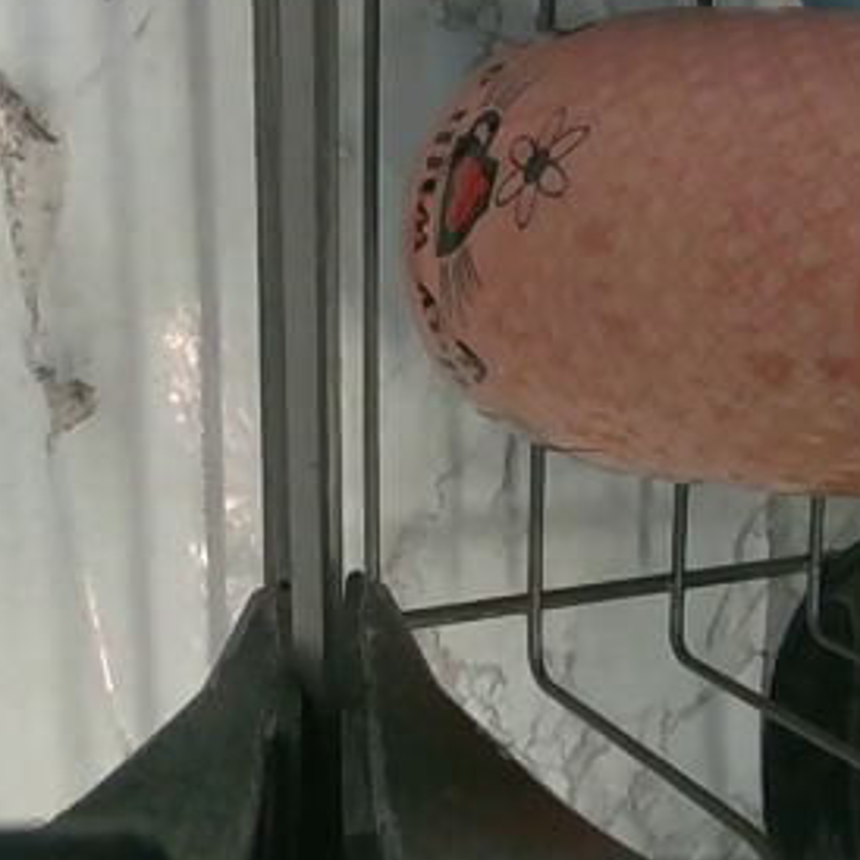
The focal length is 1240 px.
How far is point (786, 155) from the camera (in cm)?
12.8
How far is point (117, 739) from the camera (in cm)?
21.8
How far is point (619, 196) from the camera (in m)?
0.143
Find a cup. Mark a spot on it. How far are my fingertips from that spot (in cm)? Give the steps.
Where the fingertips would meet: at (330, 617), depth: about 14.9 cm
Cup: at (805, 252), depth: about 12.5 cm
Forward = object depth - fingertip depth = 12.5 - 14.9 = -2.4 cm
Right of the fingertips: about 4.8 cm
Down from the fingertips: about -4.0 cm
Total distance = sqrt(forward^2 + right^2 + down^2) = sqrt((-2.4)^2 + 4.8^2 + (-4.0)^2) = 6.7 cm
